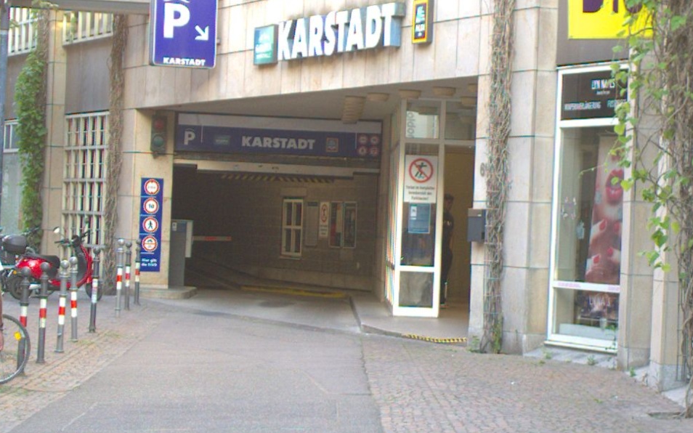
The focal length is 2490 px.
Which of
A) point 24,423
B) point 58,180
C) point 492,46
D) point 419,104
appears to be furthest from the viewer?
point 58,180

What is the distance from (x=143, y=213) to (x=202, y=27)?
5.94 metres

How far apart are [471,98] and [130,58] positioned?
11.8 metres

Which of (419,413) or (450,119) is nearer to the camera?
(419,413)

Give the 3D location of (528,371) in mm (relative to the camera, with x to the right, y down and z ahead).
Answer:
(1829, 1547, 25060)

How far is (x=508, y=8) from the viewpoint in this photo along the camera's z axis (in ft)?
97.3

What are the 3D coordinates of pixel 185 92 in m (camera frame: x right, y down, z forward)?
(-2.67, -2.05, 41.31)

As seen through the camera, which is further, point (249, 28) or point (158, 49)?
point (158, 49)

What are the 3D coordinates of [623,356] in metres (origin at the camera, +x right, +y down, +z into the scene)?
(2.99, 1.50, 27.01)

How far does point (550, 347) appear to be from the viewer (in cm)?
2844

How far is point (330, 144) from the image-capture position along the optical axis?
43.1 meters

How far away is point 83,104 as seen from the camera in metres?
48.0

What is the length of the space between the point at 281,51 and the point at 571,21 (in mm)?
9135

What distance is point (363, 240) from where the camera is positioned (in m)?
47.1

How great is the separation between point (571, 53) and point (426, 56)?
3803mm

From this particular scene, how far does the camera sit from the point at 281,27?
3707 cm

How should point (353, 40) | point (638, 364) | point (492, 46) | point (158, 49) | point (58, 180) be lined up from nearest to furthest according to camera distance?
point (638, 364) → point (492, 46) → point (353, 40) → point (158, 49) → point (58, 180)

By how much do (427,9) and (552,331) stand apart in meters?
5.37

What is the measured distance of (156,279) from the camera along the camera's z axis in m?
38.0

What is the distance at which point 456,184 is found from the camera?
35.3 metres

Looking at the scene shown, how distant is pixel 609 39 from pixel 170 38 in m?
20.3

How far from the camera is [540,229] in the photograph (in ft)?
94.0

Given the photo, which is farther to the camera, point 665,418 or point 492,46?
point 492,46
